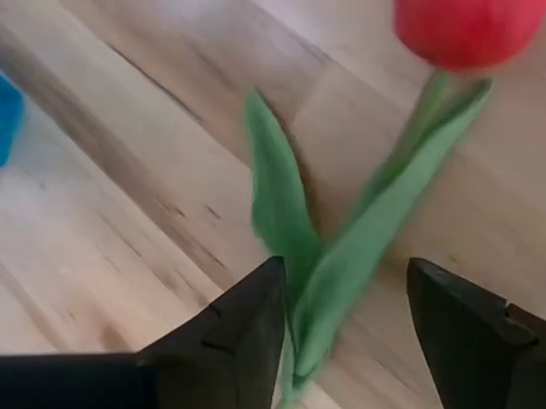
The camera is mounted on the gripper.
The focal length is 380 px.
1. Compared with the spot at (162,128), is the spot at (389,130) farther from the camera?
no
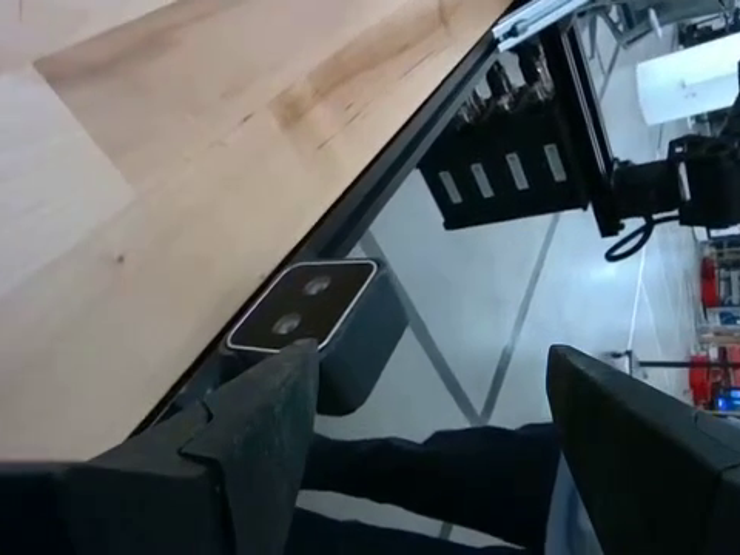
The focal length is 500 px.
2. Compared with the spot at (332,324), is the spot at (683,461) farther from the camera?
no
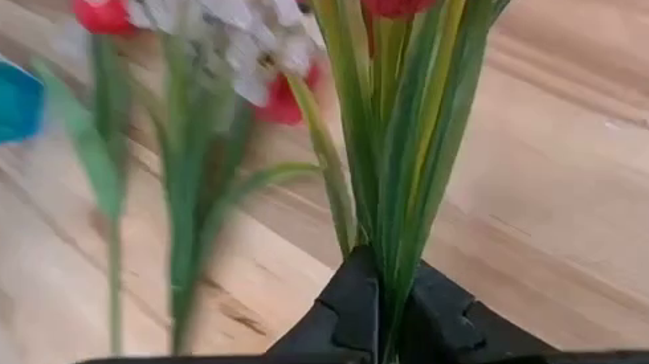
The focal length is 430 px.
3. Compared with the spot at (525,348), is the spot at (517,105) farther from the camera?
yes
